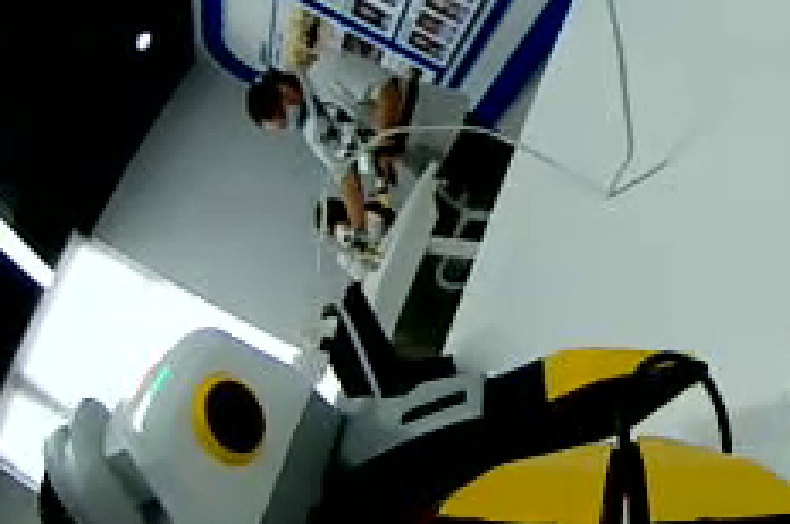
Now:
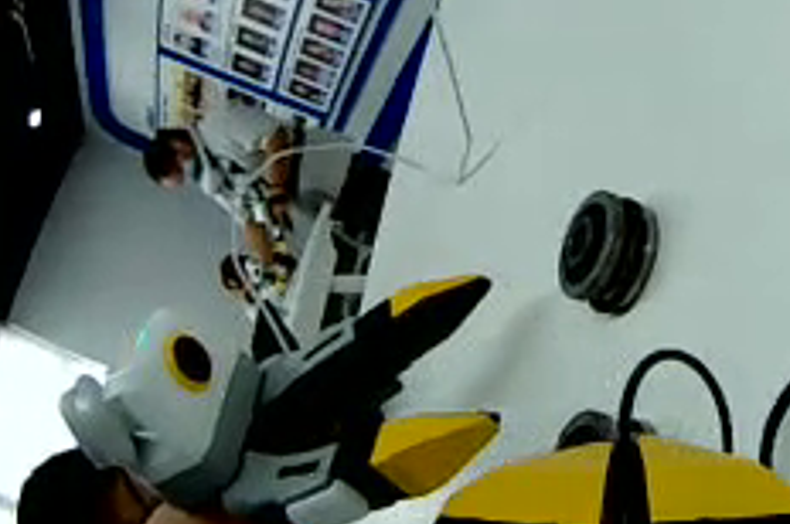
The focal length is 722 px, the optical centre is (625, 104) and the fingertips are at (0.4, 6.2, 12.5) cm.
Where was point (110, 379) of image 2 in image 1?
[119, 421]
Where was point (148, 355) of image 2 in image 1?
[169, 405]
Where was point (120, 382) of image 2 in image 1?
[129, 434]
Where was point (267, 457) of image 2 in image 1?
out of view
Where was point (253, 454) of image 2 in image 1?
out of view
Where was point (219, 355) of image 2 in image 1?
[277, 411]
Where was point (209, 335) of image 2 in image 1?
[263, 382]
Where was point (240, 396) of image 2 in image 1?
[303, 468]
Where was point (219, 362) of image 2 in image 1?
[275, 421]
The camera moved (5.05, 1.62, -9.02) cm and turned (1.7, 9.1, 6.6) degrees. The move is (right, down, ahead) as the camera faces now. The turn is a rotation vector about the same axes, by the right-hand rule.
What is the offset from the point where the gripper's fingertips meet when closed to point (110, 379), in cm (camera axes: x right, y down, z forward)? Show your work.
Match in image 1: (119, 421)
Lens distortion: too large to triangulate
Depth by eye: about 23.2 cm
Right of the camera: about -21.8 cm
Down from the camera: about 11.7 cm
Offset = (right, down, depth) - fingertips = (-21.8, 11.7, 23.2) - (0.4, 6.2, 12.5) = (-22.2, 5.5, 10.7) cm
Is that point where the fingertips would close? no
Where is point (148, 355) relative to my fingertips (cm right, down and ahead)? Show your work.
Match in image 1: (169, 405)
Lens distortion: too large to triangulate
Depth by eye: about 23.7 cm
Right of the camera: about -19.7 cm
Down from the camera: about 10.4 cm
Offset = (right, down, depth) - fingertips = (-19.7, 10.4, 23.7) - (0.4, 6.2, 12.5) = (-20.1, 4.2, 11.2) cm
Is that point where the fingertips would close? no
